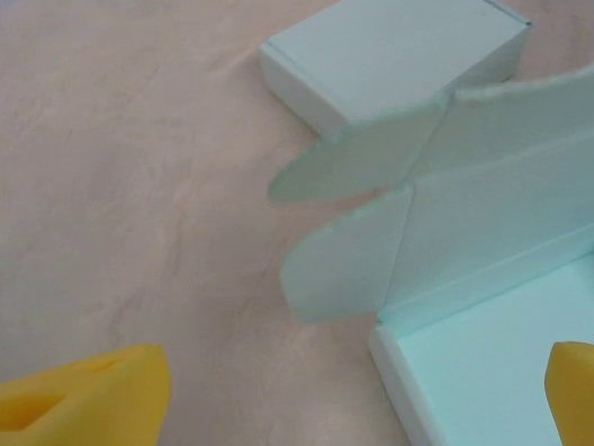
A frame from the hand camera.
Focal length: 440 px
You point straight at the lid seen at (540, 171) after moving 55mm to the right and 23mm up.
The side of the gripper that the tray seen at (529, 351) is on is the right.
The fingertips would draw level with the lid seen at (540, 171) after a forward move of 53mm.
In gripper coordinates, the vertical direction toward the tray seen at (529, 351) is down.
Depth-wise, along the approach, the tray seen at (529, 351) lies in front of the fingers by 99mm.
